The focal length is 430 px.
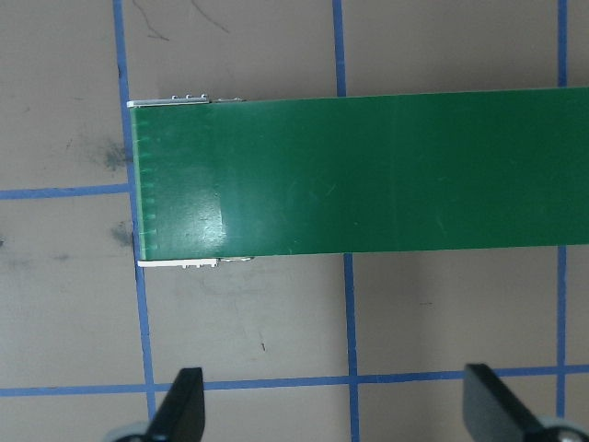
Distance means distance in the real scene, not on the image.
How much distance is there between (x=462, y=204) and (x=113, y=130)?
385mm

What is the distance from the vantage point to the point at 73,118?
18.98 inches

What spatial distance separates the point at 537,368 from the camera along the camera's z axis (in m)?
0.493

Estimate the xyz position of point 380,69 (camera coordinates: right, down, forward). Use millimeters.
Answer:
(89, -165, 471)

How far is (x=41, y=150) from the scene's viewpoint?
486 mm

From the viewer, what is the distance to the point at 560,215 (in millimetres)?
414

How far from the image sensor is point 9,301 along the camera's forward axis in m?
0.501

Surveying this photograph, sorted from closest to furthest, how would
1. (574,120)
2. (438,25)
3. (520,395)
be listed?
(574,120) → (438,25) → (520,395)

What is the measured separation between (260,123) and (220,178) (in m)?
0.066

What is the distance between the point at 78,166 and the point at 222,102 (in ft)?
0.658

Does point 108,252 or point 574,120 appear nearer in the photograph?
point 574,120

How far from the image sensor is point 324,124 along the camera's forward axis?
1.348ft

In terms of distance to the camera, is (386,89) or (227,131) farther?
(386,89)

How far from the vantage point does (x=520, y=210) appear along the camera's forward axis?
1.358ft

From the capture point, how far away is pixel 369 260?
487 millimetres

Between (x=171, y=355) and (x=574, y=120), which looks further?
(x=171, y=355)

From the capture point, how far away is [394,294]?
0.490 metres

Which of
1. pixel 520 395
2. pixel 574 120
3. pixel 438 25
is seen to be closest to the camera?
pixel 574 120

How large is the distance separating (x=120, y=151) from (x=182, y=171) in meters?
0.116

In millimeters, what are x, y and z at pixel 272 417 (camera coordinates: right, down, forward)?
(-32, 236, 505)

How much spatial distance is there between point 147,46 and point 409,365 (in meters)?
0.469

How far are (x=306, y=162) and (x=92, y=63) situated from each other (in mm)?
274

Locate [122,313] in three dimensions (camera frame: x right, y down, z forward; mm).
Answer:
(-208, 112, 499)
